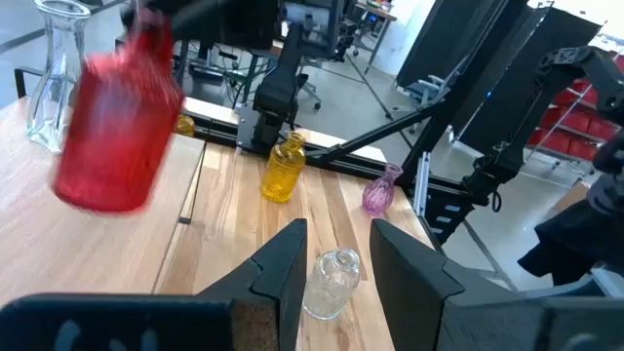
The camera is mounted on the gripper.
### Are the gripper fingertips closer than 10 inches to the red vase @ (131, 97)?
Yes

